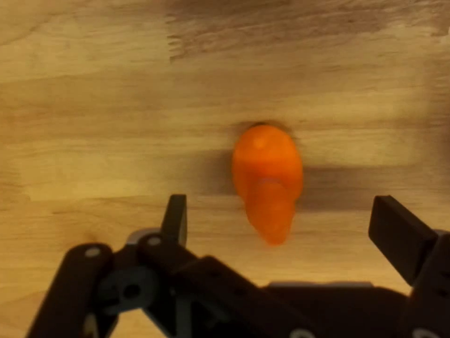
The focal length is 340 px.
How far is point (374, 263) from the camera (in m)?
0.218
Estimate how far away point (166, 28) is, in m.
0.170
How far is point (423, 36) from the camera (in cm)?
15.9
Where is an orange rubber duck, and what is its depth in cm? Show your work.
Position in the image: (267, 159)
Edge pixels: (234, 184), (303, 184)
Span in pixels = 303 - 234 = 69 px
Real span ≈ 3.6 cm
Distance = focal length × real span / span in pixels = 340 × 3.6 / 69 = 17.7 cm
